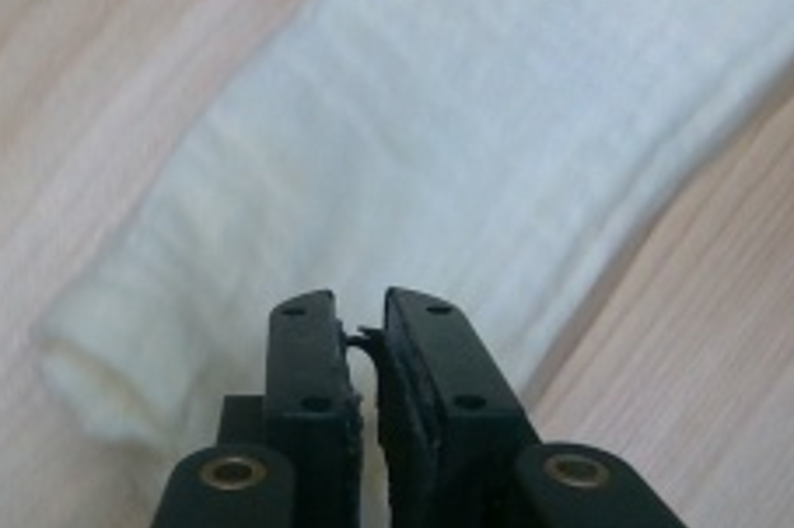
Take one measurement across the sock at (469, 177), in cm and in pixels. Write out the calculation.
True span ≈ 7.6 cm
Edges: (293, 21), (592, 285)
Apparent span = sqrt((592 - 293)^2 + (285 - 21)^2) = 399 px
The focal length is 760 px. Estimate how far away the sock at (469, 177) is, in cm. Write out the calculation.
Distance = focal length * true span / apparent span = 760 * 7.6 / 399 = 14.5 cm
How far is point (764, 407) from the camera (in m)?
0.132
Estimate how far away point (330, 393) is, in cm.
8.4
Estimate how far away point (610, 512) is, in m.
0.068
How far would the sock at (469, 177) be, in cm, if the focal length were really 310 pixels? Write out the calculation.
Distance = focal length * true span / apparent span = 310 * 7.6 / 399 = 5.9 cm
